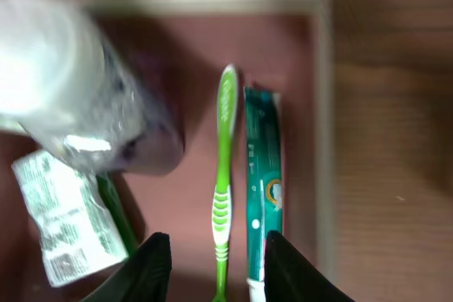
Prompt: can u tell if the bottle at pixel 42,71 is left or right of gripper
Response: left

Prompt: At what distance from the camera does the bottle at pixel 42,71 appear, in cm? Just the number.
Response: 8.2

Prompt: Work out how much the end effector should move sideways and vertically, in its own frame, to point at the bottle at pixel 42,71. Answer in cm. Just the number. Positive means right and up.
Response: [-4.8, 5.6]

